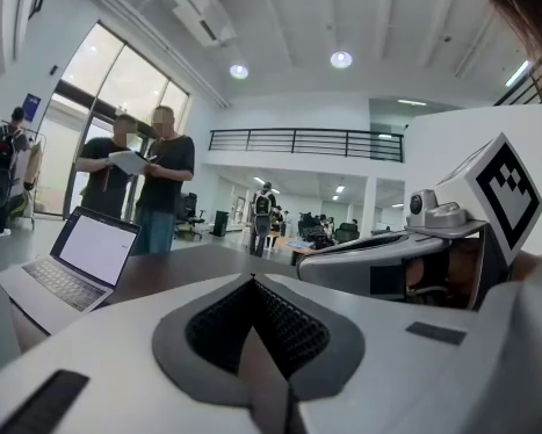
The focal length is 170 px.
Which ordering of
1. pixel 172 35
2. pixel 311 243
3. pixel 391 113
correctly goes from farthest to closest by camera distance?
pixel 391 113
pixel 172 35
pixel 311 243

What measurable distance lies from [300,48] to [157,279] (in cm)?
599.4

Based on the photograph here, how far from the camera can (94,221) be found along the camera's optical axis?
0.406 meters

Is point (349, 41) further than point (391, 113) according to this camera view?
No

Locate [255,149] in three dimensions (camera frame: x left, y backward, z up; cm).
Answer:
(43.5, -502.0, 205.5)

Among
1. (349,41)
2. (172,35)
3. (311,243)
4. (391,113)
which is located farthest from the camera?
(391,113)

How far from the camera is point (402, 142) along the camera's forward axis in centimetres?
393.5

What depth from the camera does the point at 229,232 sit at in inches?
243.46

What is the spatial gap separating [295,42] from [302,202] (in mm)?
5237

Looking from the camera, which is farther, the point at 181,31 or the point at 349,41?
the point at 349,41

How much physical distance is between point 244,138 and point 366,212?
4.100 metres

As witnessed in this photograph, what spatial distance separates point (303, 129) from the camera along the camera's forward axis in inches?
180.26

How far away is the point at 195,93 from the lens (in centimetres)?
428.0

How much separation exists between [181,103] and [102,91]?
252.4 cm

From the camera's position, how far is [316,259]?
0.426 ft

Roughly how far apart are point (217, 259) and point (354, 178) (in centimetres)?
458.2

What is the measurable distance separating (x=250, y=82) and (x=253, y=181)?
357.2cm

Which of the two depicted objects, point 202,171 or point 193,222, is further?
point 202,171

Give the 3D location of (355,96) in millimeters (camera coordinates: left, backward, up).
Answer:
(-2609, -4235, 3421)

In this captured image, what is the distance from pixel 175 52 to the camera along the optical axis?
9.218 ft

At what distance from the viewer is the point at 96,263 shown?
36.3cm

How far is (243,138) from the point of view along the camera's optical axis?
202.01 inches

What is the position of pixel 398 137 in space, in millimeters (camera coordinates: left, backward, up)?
(-3518, -3954, 2005)
